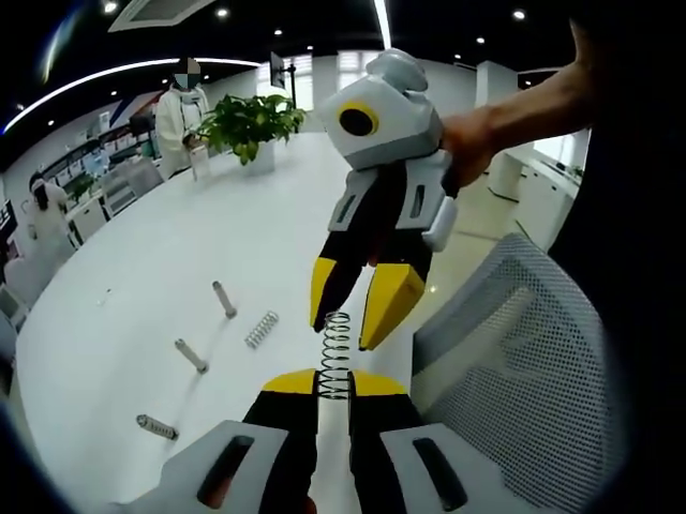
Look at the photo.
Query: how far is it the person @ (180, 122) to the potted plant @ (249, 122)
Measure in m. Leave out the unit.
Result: 0.795
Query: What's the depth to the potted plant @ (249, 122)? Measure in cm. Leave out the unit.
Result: 59.1
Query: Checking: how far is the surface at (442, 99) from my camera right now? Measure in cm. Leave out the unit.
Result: 347.7
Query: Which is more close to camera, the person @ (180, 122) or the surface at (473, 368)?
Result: surface at (473, 368)
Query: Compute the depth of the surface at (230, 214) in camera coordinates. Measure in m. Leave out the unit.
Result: 0.511
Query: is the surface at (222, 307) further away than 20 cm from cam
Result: Yes
